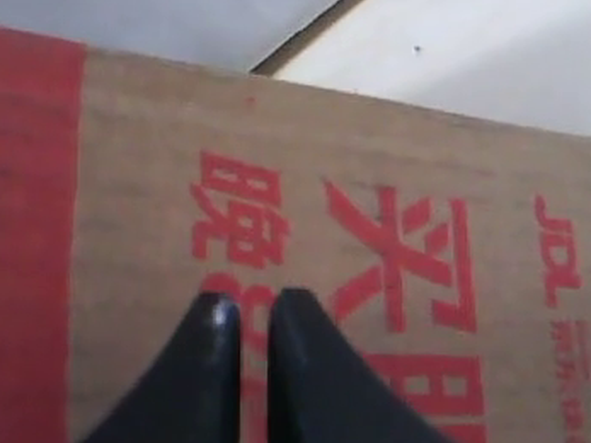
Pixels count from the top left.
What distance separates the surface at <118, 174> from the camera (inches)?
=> 5.5 inches.
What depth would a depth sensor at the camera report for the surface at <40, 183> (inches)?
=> 5.3 inches.
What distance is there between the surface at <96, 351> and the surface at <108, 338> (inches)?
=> 0.1 inches.
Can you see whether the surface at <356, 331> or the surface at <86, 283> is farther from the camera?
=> The surface at <356, 331>.
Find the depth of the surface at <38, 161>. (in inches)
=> 5.3 inches.
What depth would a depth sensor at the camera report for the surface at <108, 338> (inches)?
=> 5.3 inches.
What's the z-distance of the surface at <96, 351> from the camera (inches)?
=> 5.2 inches.
